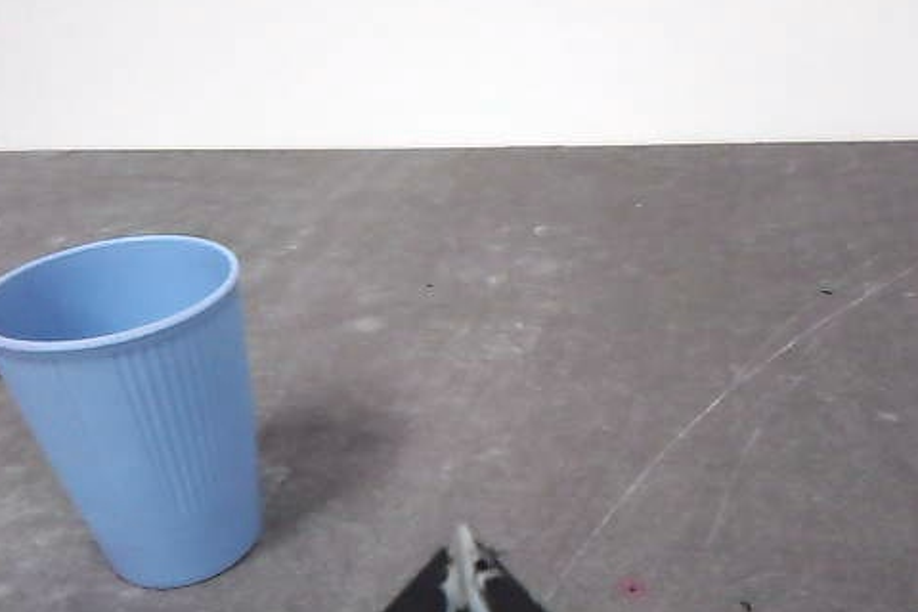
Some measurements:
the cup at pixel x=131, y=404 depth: 25.9 centimeters.
